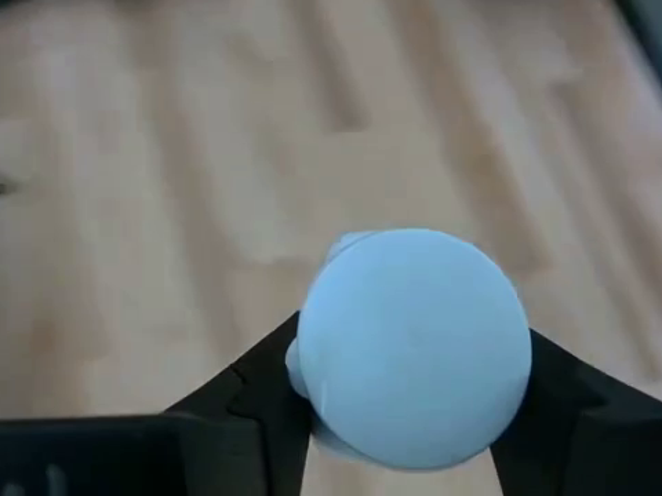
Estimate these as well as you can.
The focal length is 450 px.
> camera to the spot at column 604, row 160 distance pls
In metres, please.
0.335 m
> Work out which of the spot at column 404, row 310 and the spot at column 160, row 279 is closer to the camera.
the spot at column 404, row 310
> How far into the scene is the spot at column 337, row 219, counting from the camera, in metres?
0.336 m
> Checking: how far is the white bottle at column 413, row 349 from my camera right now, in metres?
0.072 m
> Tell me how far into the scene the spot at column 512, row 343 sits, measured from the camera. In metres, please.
0.073 m
